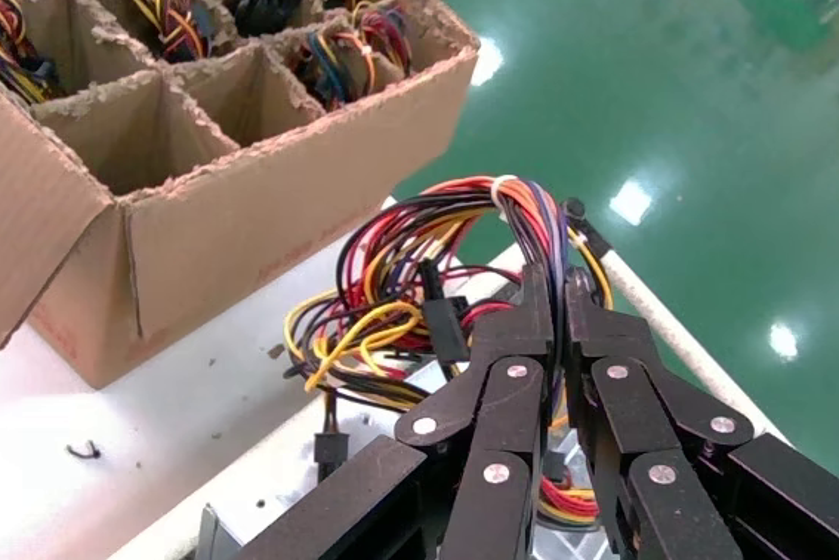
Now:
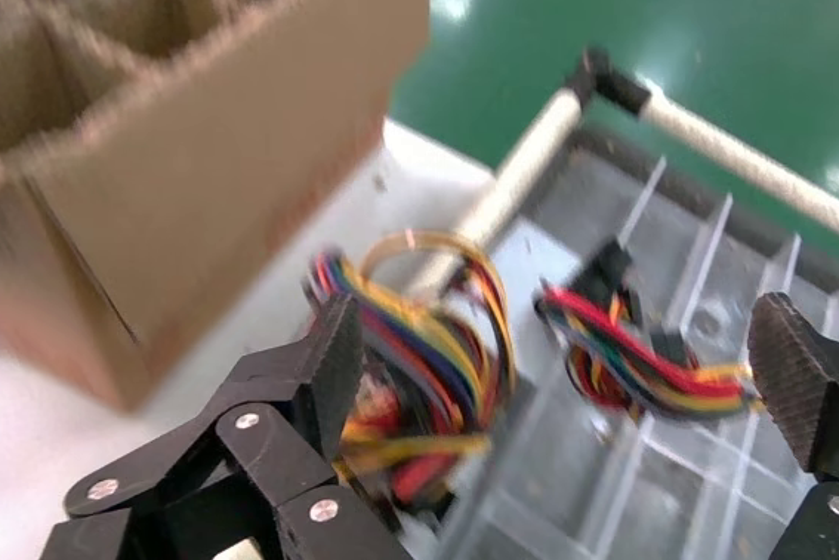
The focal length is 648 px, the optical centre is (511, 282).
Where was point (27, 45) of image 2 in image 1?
[142, 91]
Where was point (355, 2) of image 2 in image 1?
[398, 116]
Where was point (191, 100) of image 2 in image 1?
[254, 171]
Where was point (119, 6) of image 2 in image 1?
[217, 74]
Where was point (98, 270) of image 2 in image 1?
[140, 279]
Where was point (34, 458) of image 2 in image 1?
[4, 401]
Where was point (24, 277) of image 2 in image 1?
[77, 265]
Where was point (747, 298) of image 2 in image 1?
hidden
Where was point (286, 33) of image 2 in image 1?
[339, 133]
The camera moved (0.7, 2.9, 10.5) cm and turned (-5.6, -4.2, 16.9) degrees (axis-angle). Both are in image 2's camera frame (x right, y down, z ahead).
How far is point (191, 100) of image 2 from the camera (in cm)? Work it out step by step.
Same point in image 1: (254, 171)
Lens distortion: small
Without the rotation = (254, 171) rotated by (5.6, 4.2, -16.9) degrees = (274, 182)
Parallax in x = 274 - 191 = 83 px
Pixels from centre = 274 - 511 = -237 px
Depth = (focal length * move right - pixels from centre * move ahead) / parallax = (648 * 0.7 - (-237) * 10.5) / 83 = (453.6 - (-2488.5)) / 83 = 2942.1 / 83 = 35.4 cm
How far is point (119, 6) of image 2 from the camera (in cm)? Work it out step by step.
Same point in image 1: (217, 74)
Lens distortion: small
Without the rotation = (217, 74) rotated by (5.6, 4.2, -16.9) degrees = (208, 100)
Parallax in y = 100 - 6 = 94 px
Pixels from centre = 100 - 282 = -182 px
Depth = (focal length * move down - pixels from centre * move ahead) / parallax = (648 * 2.9 - (-182) * 10.5) / 94 = (1879.2 - (-1911)) / 94 = 3790.2 / 94 = 40.3 cm
